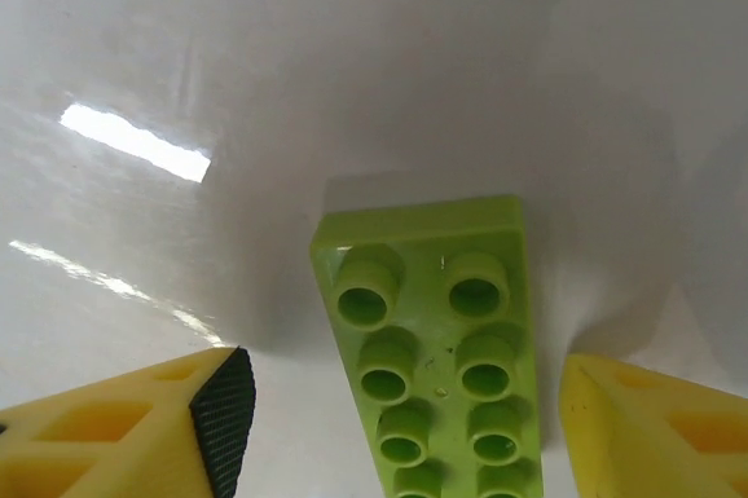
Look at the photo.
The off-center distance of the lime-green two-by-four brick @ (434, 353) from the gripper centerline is 0.5 cm right.
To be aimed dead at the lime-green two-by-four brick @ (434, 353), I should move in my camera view up.
